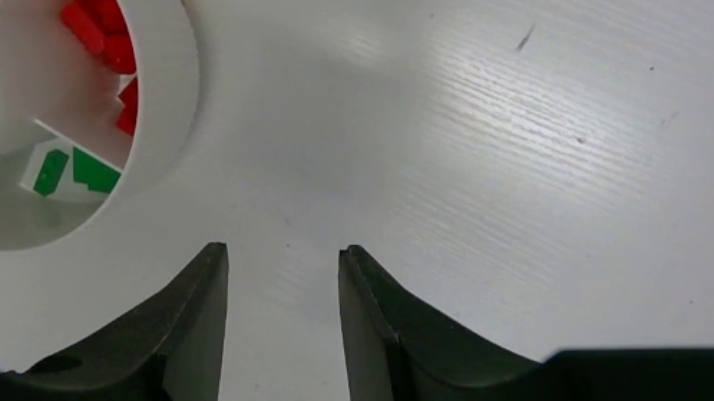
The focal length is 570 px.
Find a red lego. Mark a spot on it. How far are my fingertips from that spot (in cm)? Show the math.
Where the fingertips would meet: at (282, 255), depth ≈ 14.9 cm
Red lego: at (76, 16), depth ≈ 24.8 cm
Ahead = object depth - fingertip depth = 24.8 - 14.9 = 9.9 cm
Right of the fingertips ≈ -9.3 cm
Down from the fingertips ≈ -9.1 cm
Straight-line distance = sqrt(ahead^2 + right^2 + down^2) = sqrt(9.9^2 + (-9.3)^2 + (-9.1)^2) = 16.3 cm
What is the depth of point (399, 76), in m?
0.286
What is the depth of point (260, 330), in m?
0.334
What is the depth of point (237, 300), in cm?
33.1
